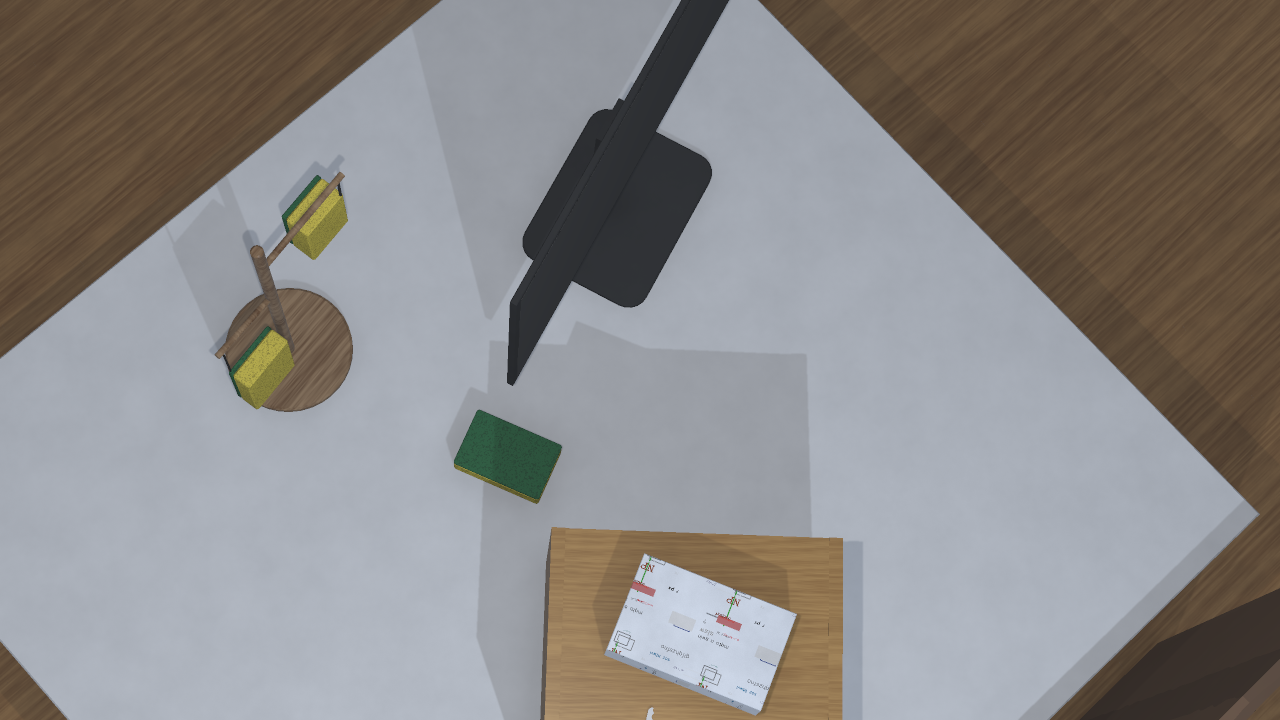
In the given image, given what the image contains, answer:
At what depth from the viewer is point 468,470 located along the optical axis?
8.842 ft

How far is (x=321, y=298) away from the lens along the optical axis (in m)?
2.75

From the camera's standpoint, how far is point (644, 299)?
278.1 centimetres

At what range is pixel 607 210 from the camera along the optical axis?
8.776 ft

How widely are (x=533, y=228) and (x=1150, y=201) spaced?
126.2cm

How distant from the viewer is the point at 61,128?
3.53 metres

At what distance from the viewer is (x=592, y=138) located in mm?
2825

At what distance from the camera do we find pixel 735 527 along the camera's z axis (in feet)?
8.94

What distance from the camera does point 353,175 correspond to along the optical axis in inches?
110.37

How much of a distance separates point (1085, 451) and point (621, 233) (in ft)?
2.06

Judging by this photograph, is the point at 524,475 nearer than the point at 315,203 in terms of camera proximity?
No

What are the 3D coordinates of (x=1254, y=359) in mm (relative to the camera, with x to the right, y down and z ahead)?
(965, -1, 3568)

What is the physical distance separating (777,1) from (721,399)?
3.629 ft

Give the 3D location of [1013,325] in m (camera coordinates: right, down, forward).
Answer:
(0.462, -0.043, 2.811)

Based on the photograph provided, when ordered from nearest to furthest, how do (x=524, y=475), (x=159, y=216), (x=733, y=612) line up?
(x=733, y=612) → (x=524, y=475) → (x=159, y=216)

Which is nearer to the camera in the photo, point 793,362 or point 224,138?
point 793,362

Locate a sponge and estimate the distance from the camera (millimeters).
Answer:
[262,367], 2570 millimeters

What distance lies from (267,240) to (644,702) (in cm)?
77.1
